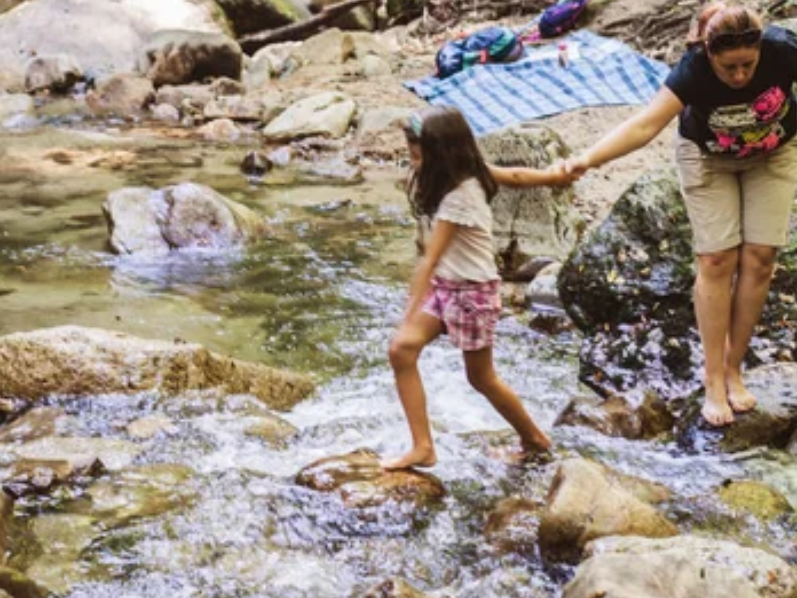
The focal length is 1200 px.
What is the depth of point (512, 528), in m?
4.463
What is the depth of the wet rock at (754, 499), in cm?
463.1
